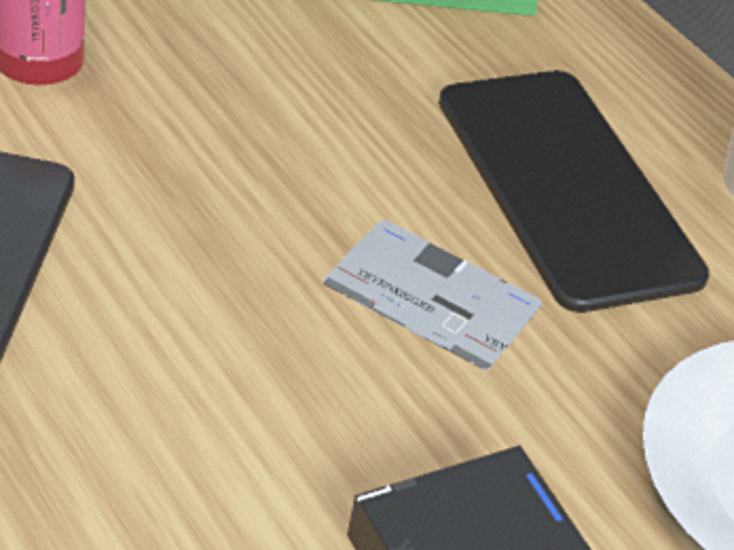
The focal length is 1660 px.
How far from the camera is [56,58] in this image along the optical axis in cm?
80.5

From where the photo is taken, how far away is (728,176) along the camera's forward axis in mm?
820

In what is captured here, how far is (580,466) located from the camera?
68.2 centimetres

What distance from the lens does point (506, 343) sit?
2.381 ft

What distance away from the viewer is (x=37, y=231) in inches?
28.63
